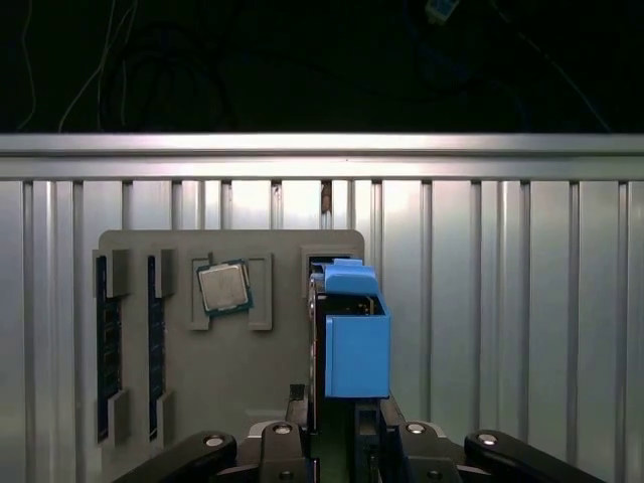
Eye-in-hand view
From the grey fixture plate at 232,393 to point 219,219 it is 13.7 cm.
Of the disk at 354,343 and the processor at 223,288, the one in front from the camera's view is the disk.
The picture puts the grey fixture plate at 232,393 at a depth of 31.1 cm.
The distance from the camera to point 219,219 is 31.6 cm.
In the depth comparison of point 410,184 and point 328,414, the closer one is point 328,414.
